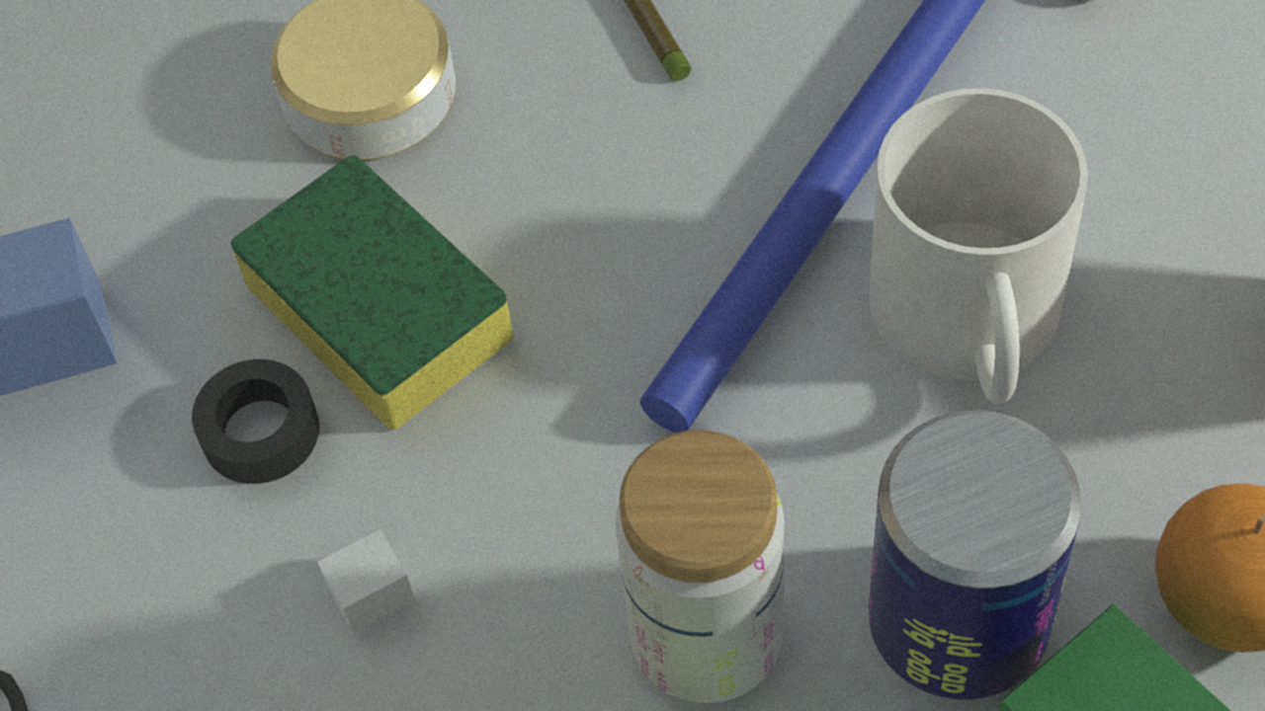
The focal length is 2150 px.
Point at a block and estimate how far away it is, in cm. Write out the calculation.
Position in the image: (366, 580)
Opposite edges: (348, 546), (385, 615)
Span in pixels = √((385 − 348)² + (615 − 546)²) = 78 px
Actual span ≈ 3.3 cm
Distance from the camera = focal length × actual span / span in pixels = 2150 × 3.3 / 78 = 91.0 cm
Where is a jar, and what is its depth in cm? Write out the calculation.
Position in the image: (702, 565)
Opposite edges: (621, 566), (783, 566)
Span in pixels = 783 − 621 = 162 px
Actual span ≈ 6.0 cm
Distance from the camera = focal length × actual span / span in pixels = 2150 × 6.0 / 162 = 79.6 cm
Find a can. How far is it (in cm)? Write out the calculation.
Position in the image: (364, 75)
Opposite edges: (273, 79), (455, 79)
Span in pixels = 455 − 273 = 182 px
Actual span ≈ 8.5 cm
Distance from the camera = focal length × actual span / span in pixels = 2150 × 8.5 / 182 = 100.4 cm
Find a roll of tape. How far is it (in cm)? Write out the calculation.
Position in the image: (243, 392)
Opposite edges: (231, 364), (280, 477)
Span in pixels = √((280 − 231)² + (477 − 364)²) = 123 px
Actual span ≈ 5.6 cm
Distance from the camera = focal length × actual span / span in pixels = 2150 × 5.6 / 123 = 97.9 cm
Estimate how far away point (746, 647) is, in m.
0.83
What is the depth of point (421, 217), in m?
0.96
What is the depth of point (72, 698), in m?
0.88
